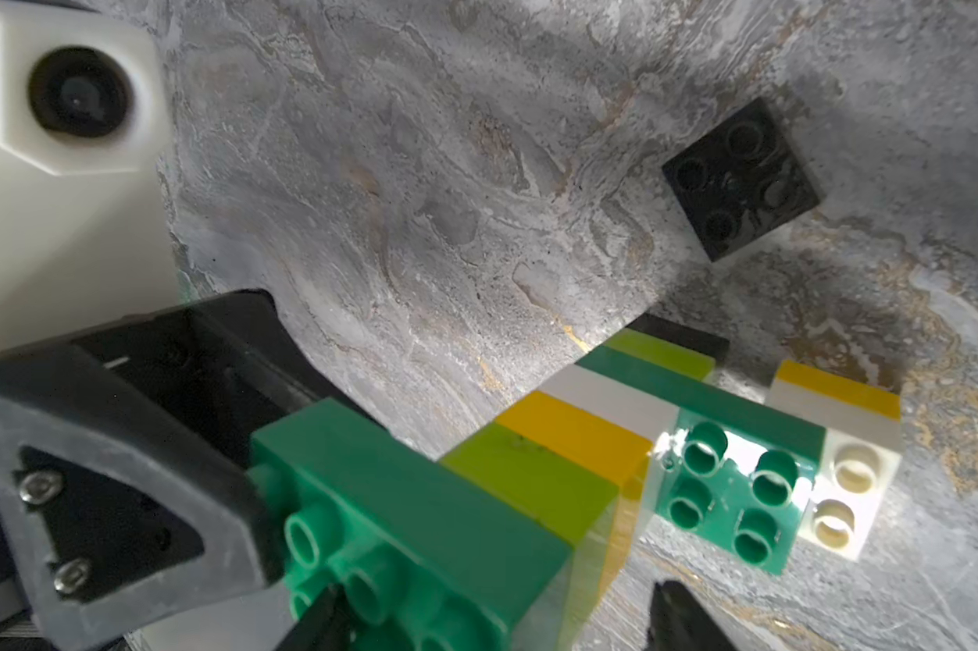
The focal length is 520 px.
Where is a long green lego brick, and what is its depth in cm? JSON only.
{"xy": [742, 460], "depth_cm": 12.9}
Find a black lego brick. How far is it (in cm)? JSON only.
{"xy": [737, 177], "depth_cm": 14.8}
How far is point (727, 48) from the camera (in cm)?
15.9
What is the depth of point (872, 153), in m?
0.14
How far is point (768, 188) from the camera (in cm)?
14.5
